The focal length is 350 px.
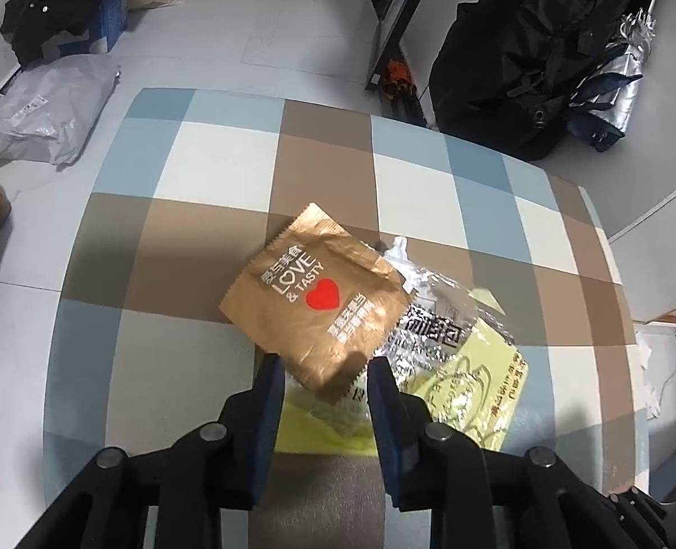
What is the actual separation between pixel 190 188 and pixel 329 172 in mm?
80

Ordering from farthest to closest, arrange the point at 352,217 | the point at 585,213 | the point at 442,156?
the point at 585,213, the point at 442,156, the point at 352,217

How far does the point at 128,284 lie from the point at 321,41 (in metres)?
1.231

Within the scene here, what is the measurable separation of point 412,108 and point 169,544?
100.7 cm

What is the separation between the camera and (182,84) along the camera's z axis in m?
0.764

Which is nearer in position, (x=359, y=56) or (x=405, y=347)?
(x=405, y=347)

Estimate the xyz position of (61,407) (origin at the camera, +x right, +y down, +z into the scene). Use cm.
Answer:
(-11.7, 5.6, 10.5)

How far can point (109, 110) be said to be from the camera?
2.167ft

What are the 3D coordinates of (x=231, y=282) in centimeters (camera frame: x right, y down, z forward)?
(-4.9, 0.3, 15.5)

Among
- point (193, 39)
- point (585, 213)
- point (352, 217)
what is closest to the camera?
point (352, 217)

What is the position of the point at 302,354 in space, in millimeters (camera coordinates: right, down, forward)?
(-13, 30, 127)

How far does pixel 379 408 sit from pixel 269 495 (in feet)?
0.239

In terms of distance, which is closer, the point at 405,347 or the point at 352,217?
the point at 405,347

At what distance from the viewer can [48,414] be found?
101mm

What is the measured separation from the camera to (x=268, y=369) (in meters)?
0.100

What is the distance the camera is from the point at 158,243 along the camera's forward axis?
0.150m

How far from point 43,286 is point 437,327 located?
25.88 inches

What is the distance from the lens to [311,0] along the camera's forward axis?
122.2 centimetres

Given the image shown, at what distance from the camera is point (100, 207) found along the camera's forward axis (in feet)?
0.483

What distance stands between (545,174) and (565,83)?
0.559 ft

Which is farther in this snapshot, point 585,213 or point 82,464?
point 585,213

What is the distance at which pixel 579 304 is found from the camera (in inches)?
8.98

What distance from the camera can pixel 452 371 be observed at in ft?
0.455
